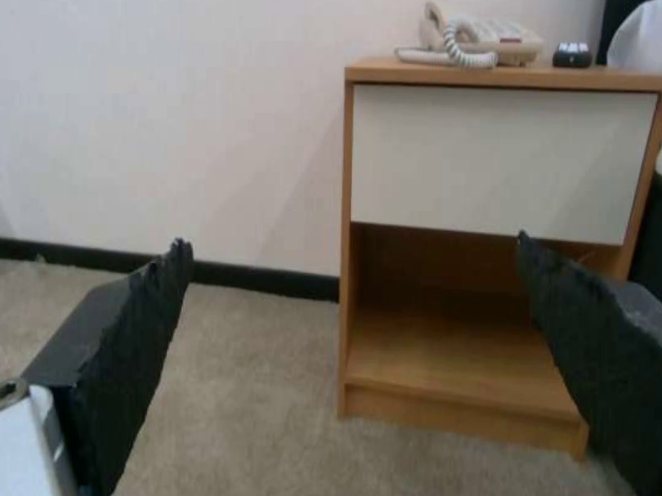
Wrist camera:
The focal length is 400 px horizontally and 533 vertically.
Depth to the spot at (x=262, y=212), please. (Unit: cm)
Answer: 95 cm.
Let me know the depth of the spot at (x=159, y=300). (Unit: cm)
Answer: 10 cm.
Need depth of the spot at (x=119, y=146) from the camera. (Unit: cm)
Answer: 96 cm.
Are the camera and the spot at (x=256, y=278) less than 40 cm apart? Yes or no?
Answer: No.
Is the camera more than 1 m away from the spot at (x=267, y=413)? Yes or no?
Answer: No.
